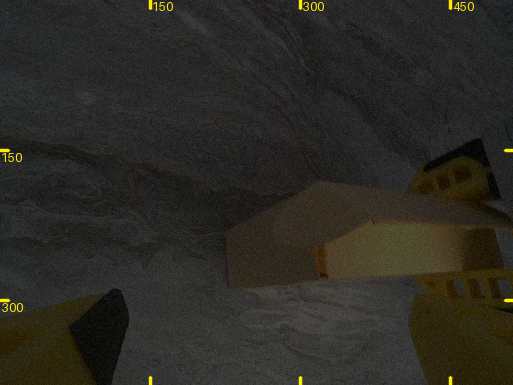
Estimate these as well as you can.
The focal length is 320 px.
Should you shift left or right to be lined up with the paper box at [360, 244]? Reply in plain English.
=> Looks like right.
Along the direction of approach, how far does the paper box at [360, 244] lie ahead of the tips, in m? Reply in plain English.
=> The paper box at [360, 244]: 0.050 metres.
